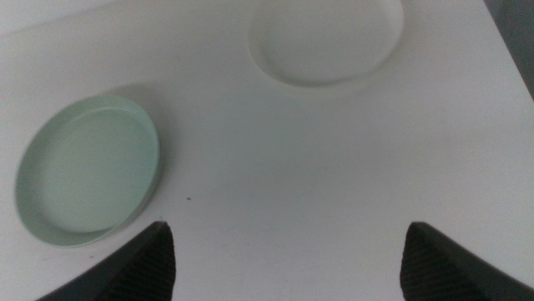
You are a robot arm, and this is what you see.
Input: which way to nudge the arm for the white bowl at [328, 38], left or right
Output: Right
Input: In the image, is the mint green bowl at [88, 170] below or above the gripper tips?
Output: Above
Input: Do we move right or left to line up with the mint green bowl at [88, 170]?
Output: Left
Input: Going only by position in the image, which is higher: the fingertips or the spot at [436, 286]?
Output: The fingertips
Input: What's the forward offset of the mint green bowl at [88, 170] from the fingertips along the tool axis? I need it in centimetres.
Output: 32.9 centimeters
